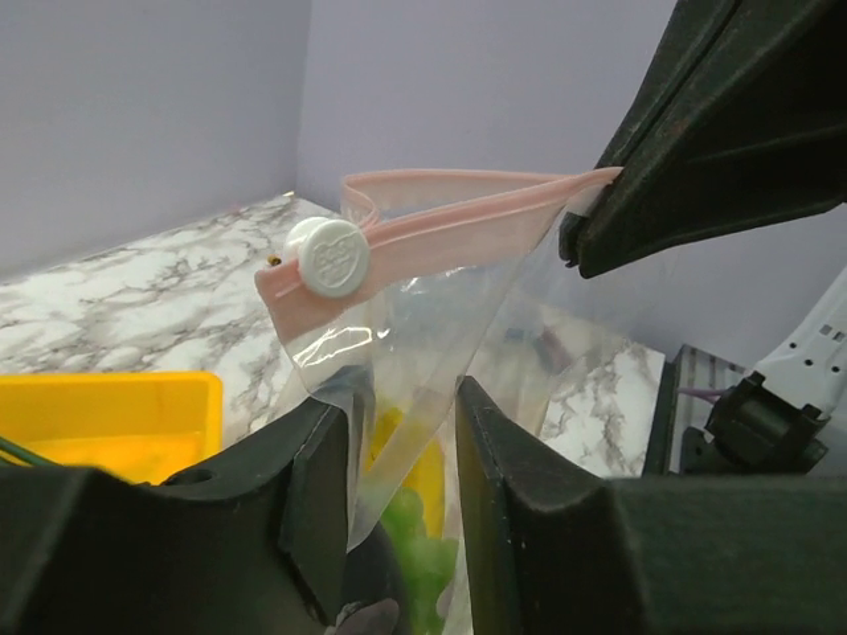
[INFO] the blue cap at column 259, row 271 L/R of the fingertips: Not visible.
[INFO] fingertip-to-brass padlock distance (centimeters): No brass padlock visible.
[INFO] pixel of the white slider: column 331, row 255
